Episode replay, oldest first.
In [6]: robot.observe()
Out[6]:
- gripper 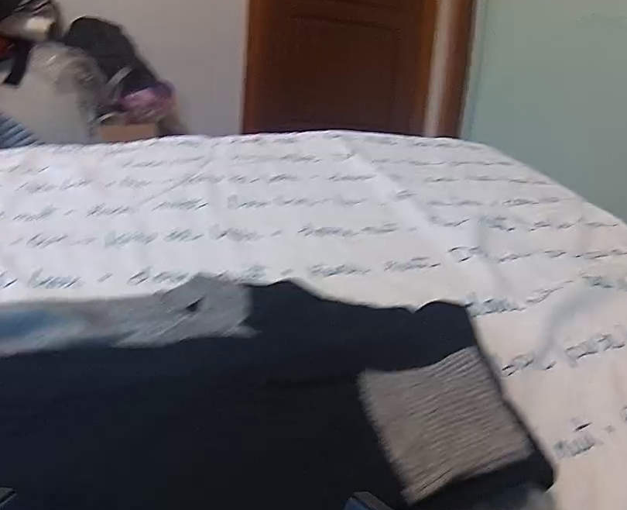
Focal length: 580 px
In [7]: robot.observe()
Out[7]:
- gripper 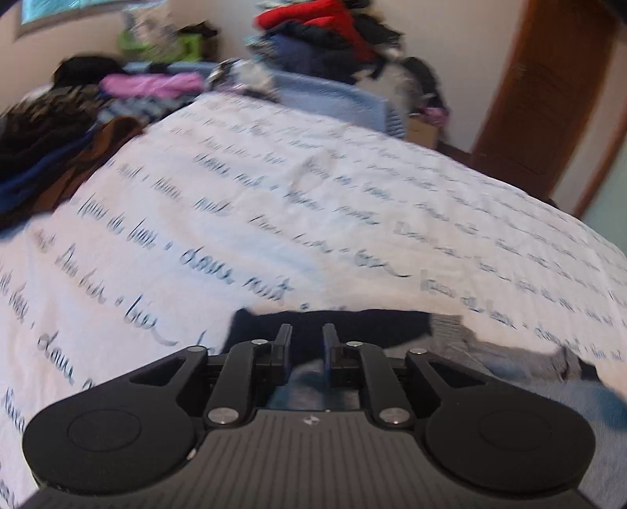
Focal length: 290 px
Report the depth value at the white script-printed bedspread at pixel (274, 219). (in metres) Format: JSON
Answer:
{"answer_m": 0.283}
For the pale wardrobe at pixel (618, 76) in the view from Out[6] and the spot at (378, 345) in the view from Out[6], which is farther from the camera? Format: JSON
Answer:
{"answer": "pale wardrobe at pixel (618, 76) in the view from Out[6]"}
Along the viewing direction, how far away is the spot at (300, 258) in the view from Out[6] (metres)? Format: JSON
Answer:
{"answer_m": 0.419}
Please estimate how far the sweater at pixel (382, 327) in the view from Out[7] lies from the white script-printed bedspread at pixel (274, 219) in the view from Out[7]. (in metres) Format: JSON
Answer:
{"answer_m": 0.146}
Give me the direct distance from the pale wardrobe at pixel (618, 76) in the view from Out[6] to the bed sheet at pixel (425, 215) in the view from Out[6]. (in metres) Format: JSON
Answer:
{"answer_m": 0.832}
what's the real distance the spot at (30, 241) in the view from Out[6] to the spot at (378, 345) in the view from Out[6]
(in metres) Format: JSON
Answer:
{"answer_m": 0.271}
